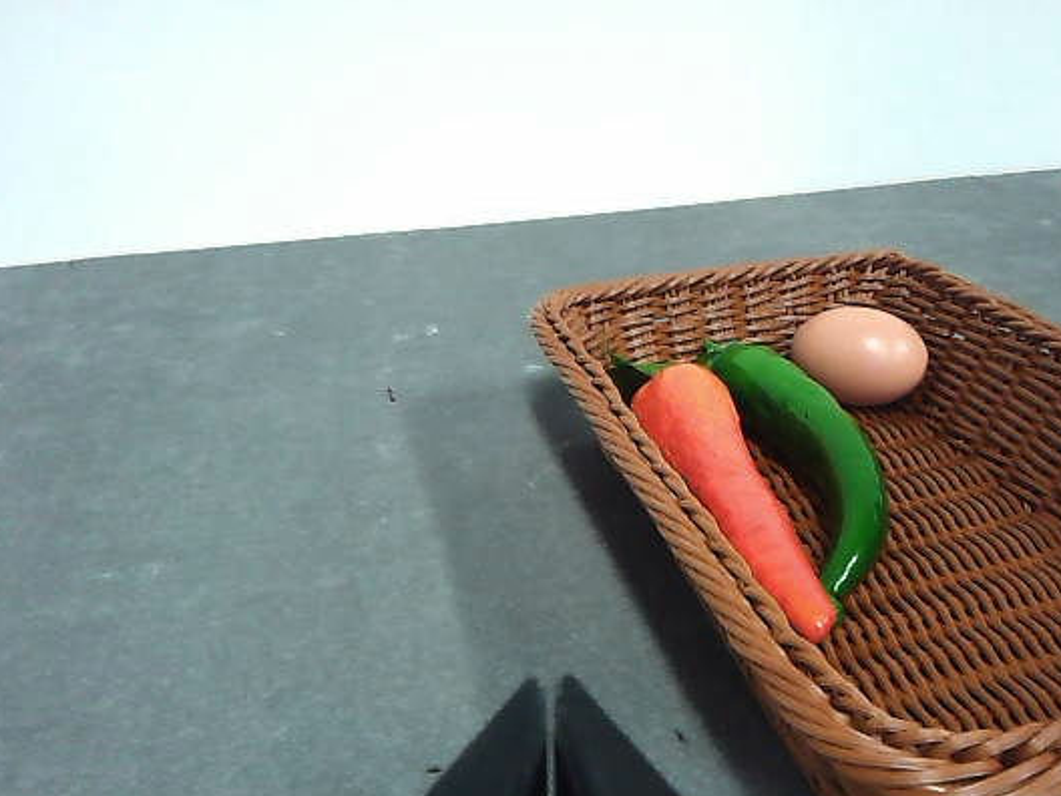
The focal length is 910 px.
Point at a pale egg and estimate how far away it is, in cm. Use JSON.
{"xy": [859, 352], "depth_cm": 40.4}
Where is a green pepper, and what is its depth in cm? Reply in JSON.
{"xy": [818, 445], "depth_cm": 35.0}
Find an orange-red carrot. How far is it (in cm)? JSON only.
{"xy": [728, 485], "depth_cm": 31.6}
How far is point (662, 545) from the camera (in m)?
0.36
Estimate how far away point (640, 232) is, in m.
0.70
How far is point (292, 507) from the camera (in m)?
0.39
